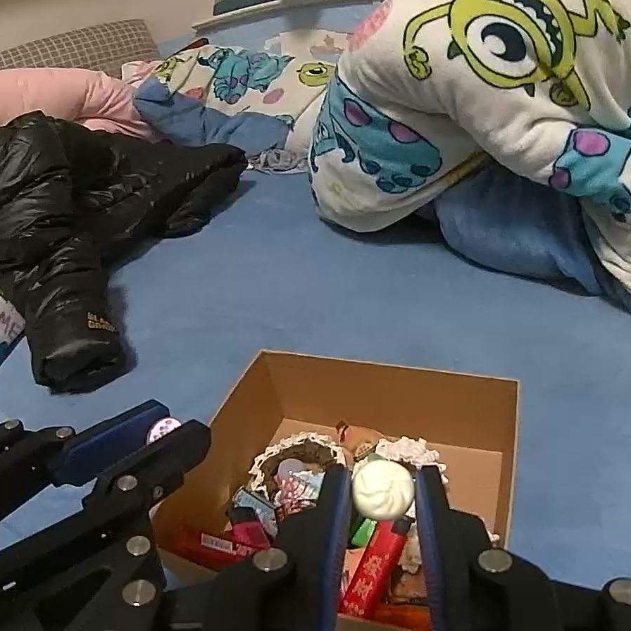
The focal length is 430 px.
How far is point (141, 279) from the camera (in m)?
0.613
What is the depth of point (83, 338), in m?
0.386
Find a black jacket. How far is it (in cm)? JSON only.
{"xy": [34, 204], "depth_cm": 42.2}
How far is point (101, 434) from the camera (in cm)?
14.0
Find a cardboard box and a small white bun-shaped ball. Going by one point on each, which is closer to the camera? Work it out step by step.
Cardboard box: at (464, 414), depth ≈ 31.5 cm
Small white bun-shaped ball: at (382, 484), depth ≈ 11.9 cm
Depths: 11.9 < 31.5
Closer: small white bun-shaped ball
